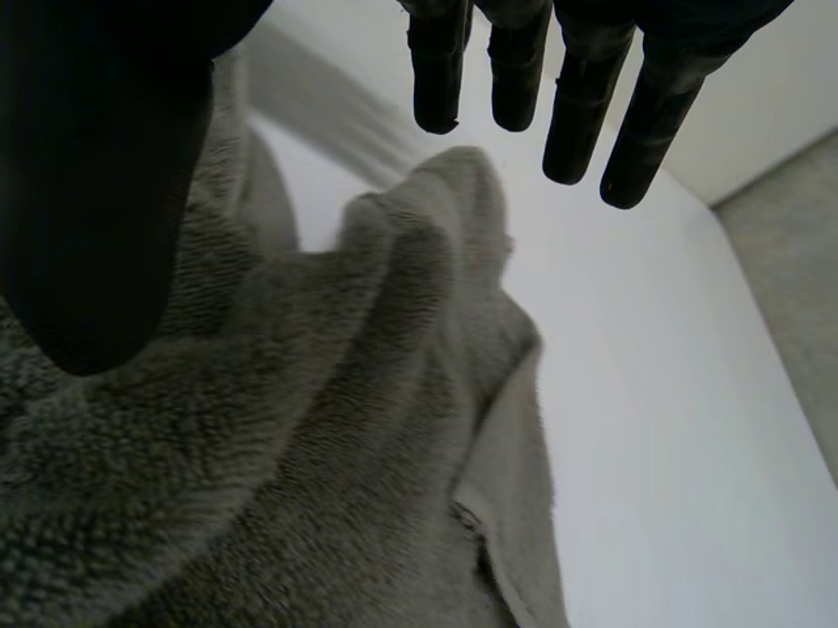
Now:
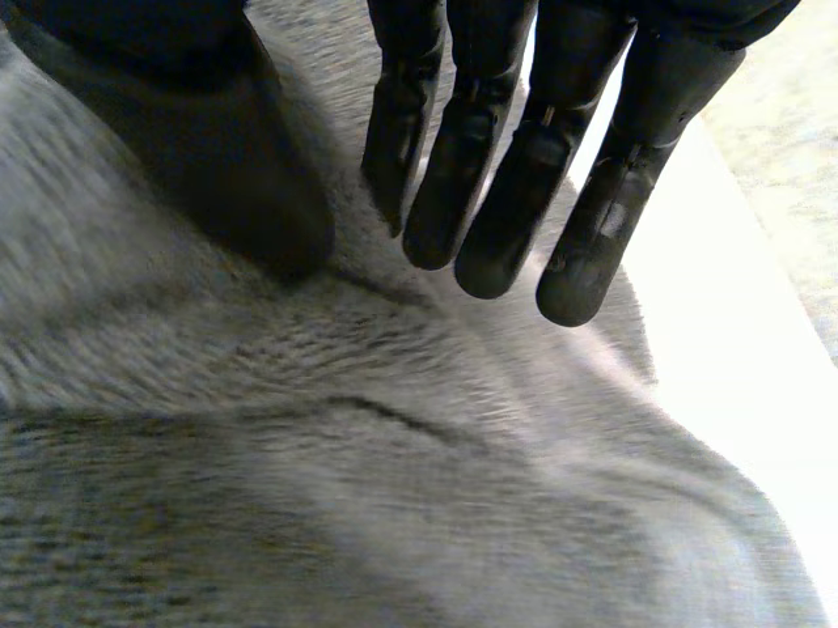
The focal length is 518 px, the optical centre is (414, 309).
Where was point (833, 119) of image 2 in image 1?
out of view
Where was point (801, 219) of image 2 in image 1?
out of view
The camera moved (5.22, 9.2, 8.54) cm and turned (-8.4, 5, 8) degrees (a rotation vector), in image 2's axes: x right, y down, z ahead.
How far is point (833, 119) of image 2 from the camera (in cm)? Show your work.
In image 1: out of view, so can't triangulate
Depth ≈ 50.9 cm
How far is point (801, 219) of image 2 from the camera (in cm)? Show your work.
In image 1: out of view, so can't triangulate
Depth ≈ 51.4 cm
